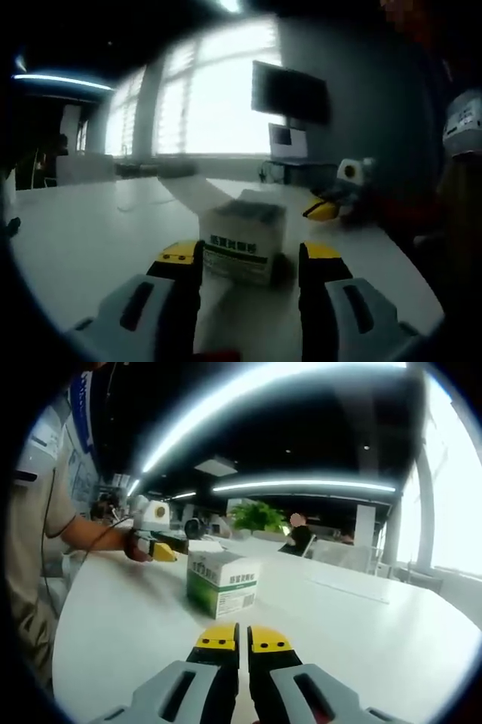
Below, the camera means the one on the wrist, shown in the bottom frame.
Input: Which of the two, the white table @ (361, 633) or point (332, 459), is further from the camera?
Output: point (332, 459)
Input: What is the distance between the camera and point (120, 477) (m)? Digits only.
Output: 3.372
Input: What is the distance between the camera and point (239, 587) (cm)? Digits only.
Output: 20.9
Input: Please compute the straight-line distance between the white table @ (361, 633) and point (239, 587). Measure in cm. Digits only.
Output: 20.1
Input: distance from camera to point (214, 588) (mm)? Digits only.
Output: 190
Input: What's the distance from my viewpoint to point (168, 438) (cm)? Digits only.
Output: 240.2
